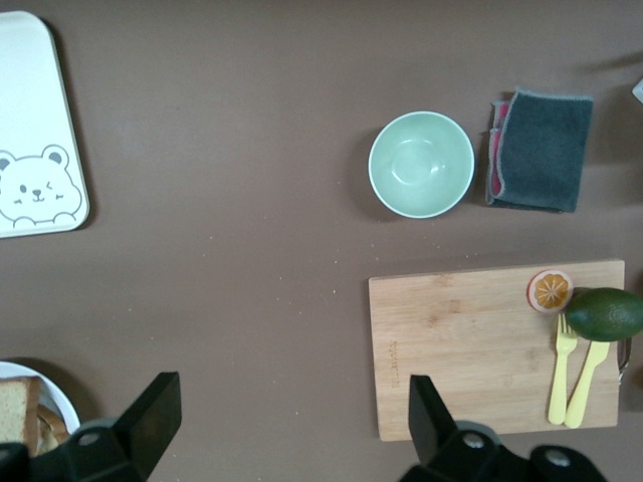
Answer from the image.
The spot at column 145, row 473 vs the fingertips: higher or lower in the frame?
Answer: lower
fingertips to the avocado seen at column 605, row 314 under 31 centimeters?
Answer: no
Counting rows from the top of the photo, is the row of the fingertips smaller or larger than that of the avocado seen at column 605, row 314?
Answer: larger
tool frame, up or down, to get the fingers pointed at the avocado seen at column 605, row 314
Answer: down
